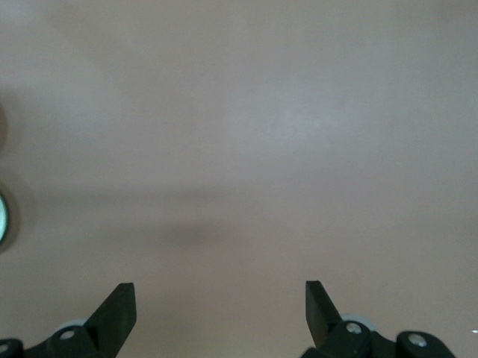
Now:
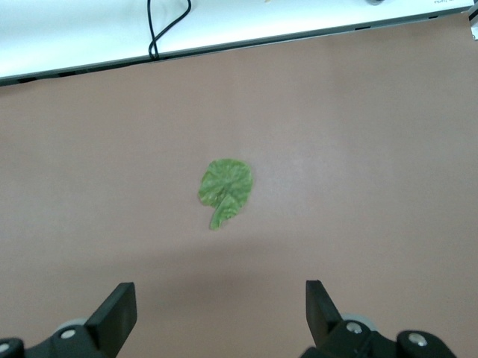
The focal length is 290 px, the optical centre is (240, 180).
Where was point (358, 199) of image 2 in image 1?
[431, 132]
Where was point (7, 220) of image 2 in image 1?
[87, 105]
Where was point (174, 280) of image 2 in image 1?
[245, 183]
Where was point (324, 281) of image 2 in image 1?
[382, 202]
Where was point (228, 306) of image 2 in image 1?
[292, 213]
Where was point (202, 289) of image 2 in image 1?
[271, 194]
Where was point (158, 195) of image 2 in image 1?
[240, 100]
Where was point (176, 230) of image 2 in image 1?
[253, 137]
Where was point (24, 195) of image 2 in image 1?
[103, 82]
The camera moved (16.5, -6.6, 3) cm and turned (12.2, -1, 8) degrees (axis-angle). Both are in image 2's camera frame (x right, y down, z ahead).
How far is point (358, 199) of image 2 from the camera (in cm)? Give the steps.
Same point in image 1: (431, 132)
Lens distortion: small
With the camera's turn undone = (431, 132) rotated by (-12.2, 1, -8) degrees = (430, 168)
Parallax in x = 430 - 358 = 72 px
Pixels from centre = 430 - 240 = 190 px
Depth = (focal length × move right - pixels from centre × move ahead) / parallax = (290 × 16.5 - 190 × 3) / 72 = (4785 - 570) / 72 = 4215 / 72 = 58.5 cm
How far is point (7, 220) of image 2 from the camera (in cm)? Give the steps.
Same point in image 1: (87, 105)
Lens distortion: small
With the camera's turn undone = (87, 105) rotated by (-12.2, 1, -8) degrees = (93, 189)
Parallax in x = 93 - 7 = 86 px
Pixels from centre = 93 - 240 = -147 px
Depth = (focal length × move right - pixels from centre × move ahead) / parallax = (290 × 16.5 - (-147) × 3) / 86 = (4785 - (-441)) / 86 = 5226 / 86 = 60.8 cm
